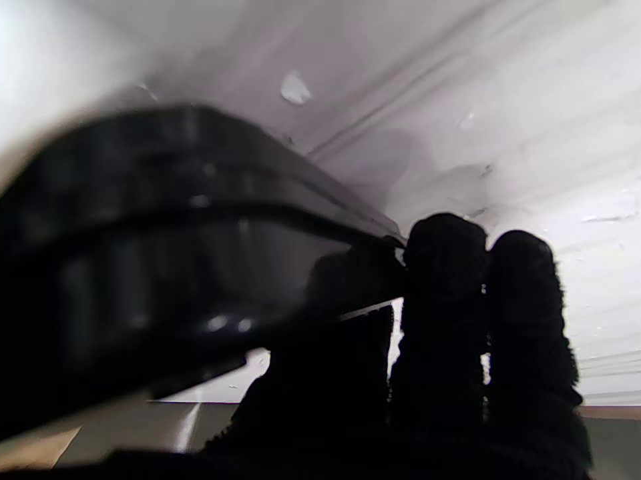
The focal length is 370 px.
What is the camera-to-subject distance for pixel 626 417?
0.41m

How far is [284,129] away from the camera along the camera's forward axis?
0.357 feet

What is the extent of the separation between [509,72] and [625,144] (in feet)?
0.15

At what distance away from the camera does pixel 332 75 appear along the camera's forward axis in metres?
0.09

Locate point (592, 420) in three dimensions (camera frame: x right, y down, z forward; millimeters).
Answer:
(330, 219, 415)

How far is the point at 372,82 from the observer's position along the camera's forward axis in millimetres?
94

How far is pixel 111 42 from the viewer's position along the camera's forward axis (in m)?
0.09

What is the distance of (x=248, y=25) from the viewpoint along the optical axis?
0.278 ft

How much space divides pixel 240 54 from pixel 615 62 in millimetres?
90

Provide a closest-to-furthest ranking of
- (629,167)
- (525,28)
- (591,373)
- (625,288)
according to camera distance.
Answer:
(525,28) < (629,167) < (625,288) < (591,373)

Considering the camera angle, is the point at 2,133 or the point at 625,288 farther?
the point at 625,288

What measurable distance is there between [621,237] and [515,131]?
8.1 cm

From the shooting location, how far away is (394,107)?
9.9 centimetres

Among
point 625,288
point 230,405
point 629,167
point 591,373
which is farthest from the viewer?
point 230,405

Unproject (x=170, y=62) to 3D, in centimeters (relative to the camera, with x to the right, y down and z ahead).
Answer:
(-3.7, -4.5, 9.4)

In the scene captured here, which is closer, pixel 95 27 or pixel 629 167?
pixel 95 27

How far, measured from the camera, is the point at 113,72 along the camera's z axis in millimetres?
98

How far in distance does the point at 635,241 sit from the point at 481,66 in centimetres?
11.3

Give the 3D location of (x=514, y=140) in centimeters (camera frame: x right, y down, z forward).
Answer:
(5.7, -2.9, 10.5)

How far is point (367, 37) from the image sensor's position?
0.276 ft

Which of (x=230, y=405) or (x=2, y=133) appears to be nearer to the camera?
(x=2, y=133)

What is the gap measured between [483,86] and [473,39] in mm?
13
